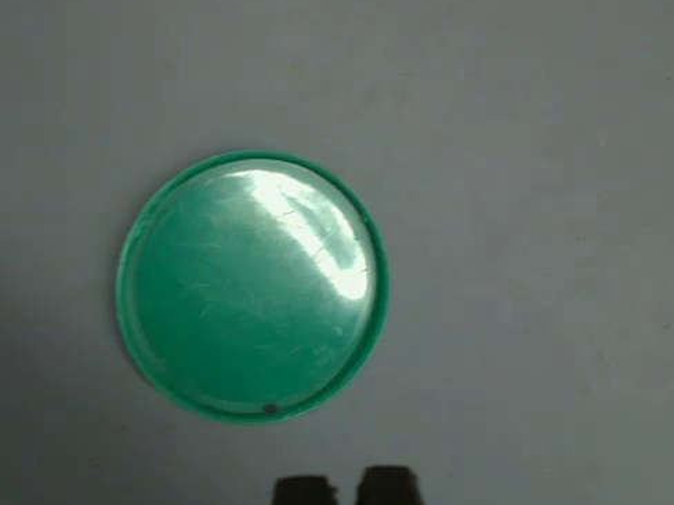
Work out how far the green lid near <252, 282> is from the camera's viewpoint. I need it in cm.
27.6 centimetres or so.
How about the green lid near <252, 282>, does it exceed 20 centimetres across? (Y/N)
N
